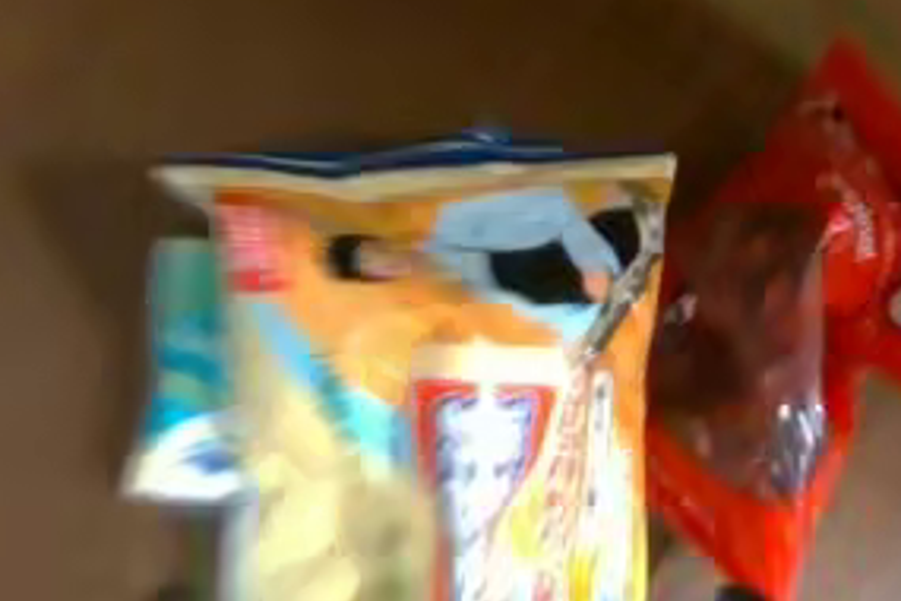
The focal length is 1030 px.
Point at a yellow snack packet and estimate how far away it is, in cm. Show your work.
Position in the image: (431, 485)
Edge pixels: (232, 483), (643, 483)
Size in the image = 643 - 232 = 411 px
Physical size ≈ 10.0 cm
Distance from the camera = focal length · physical size / size in the image = 1030 · 10.0 / 411 = 25.1 cm
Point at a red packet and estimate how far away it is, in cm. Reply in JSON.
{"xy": [810, 330], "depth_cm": 28.0}
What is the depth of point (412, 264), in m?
0.227
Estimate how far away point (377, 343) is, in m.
0.228
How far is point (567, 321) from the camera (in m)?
0.226
